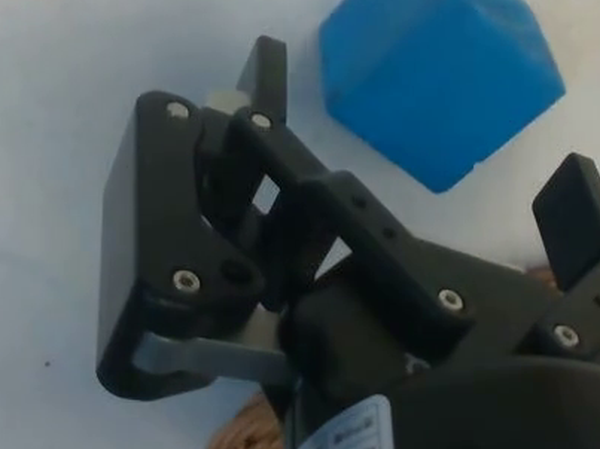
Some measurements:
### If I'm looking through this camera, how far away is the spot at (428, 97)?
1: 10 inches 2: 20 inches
1

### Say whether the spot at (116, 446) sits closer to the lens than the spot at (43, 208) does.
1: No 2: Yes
1

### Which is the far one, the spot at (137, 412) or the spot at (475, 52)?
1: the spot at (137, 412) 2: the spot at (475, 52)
1

